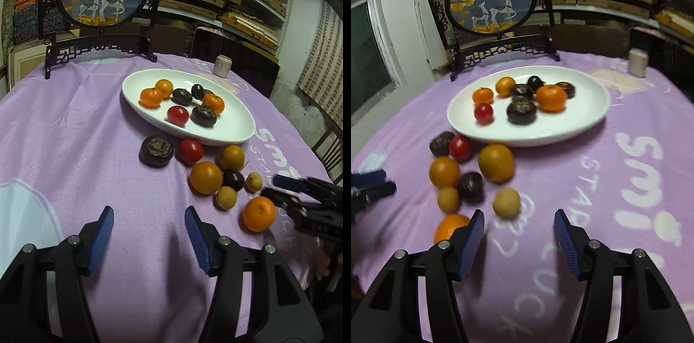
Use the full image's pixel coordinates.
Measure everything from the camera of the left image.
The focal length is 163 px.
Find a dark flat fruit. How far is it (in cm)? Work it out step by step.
Pixel: (156, 151)
Endpoints: (140, 146), (172, 156)
Span in the image = √((172 - 140)² + (156 - 146)²) = 34 px
True span ≈ 3.8 cm
Distance = focal length · true span / span in the image = 163 · 3.8 / 34 = 18.2 cm
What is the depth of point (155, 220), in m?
0.147
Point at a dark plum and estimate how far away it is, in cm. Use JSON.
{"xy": [233, 179], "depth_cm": 16.9}
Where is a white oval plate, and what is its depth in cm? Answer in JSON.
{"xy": [233, 123], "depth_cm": 27.7}
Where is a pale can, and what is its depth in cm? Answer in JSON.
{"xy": [222, 65], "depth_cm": 48.8}
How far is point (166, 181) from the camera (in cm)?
18.0
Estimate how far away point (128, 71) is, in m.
0.385
